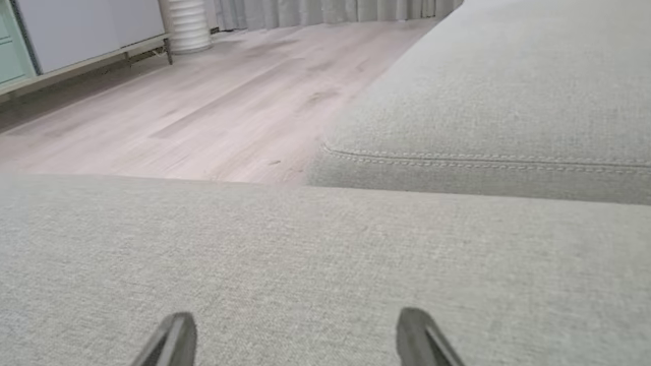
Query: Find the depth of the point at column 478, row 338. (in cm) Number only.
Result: 14.7
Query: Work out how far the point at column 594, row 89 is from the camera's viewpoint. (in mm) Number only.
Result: 455
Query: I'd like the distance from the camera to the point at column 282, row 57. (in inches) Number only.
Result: 109.2
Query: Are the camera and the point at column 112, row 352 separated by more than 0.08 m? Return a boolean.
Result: true
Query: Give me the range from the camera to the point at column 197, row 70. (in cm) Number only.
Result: 273.1
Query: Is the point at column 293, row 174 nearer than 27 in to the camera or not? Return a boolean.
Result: false
